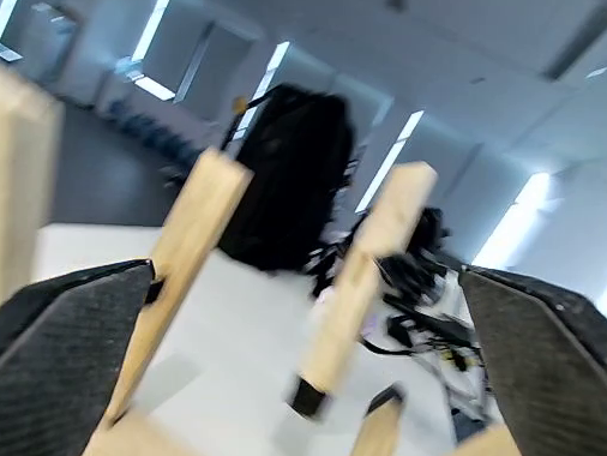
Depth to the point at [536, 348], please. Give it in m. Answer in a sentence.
The point at [536, 348] sits about 0.063m away.
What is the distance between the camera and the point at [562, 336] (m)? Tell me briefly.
Depth: 0.057m.
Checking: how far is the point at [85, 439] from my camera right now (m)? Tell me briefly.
Estimated at 0.070m.
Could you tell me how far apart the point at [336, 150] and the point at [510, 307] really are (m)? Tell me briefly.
About 0.871m apart.
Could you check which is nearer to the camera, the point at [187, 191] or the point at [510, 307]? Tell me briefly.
The point at [510, 307].
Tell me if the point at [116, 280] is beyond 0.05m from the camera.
Yes
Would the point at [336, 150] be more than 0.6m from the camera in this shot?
Yes
